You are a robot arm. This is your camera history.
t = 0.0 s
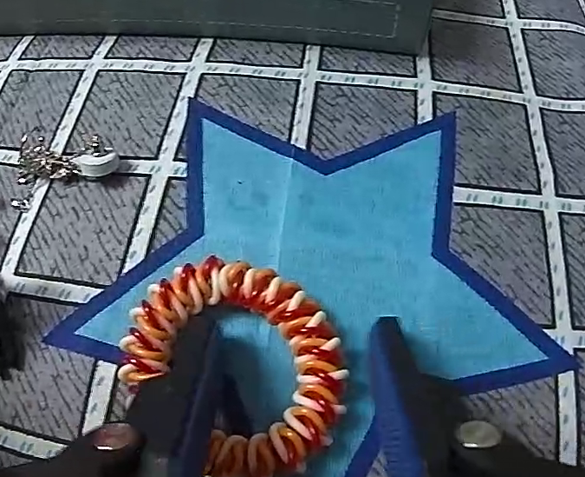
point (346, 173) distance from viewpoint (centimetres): 15.5
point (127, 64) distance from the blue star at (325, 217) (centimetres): 9.4
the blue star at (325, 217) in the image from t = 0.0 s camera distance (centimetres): 14.8
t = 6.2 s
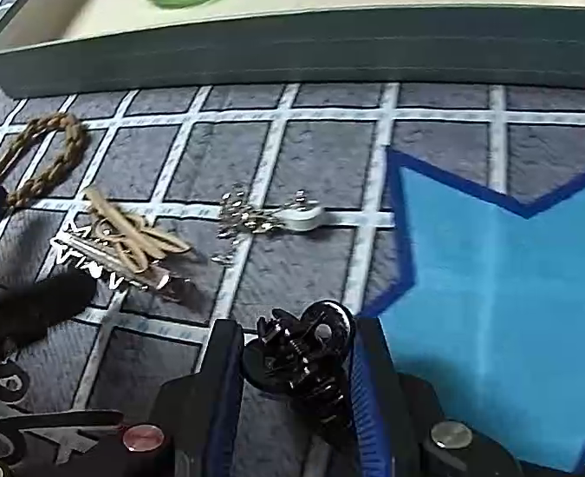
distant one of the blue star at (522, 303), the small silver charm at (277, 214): small silver charm
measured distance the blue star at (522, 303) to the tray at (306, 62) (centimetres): 11.6
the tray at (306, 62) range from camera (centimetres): 19.2
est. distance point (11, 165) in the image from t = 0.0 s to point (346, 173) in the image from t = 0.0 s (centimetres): 10.9
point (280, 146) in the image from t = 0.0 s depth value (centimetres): 16.0
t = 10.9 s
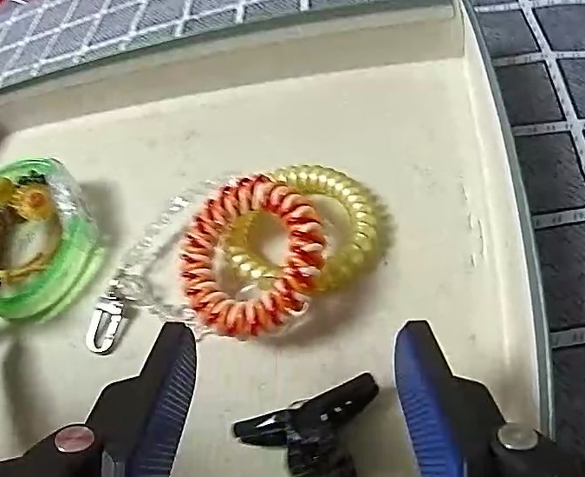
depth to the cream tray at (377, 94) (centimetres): 22.3
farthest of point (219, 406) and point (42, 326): point (42, 326)
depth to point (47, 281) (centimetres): 20.0
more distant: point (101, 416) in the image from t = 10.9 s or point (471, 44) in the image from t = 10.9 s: point (471, 44) in the image from t = 10.9 s
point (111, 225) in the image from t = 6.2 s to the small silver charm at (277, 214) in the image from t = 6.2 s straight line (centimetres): 6.2
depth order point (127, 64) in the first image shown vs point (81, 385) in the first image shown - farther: point (127, 64) in the first image shown
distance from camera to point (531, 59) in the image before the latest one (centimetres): 16.1
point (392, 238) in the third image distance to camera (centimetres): 18.3
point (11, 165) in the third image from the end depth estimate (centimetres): 15.8
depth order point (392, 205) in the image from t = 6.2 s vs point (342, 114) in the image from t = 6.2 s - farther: point (342, 114) in the image from t = 6.2 s
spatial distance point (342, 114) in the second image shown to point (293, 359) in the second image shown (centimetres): 10.1
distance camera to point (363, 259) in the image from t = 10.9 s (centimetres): 17.5
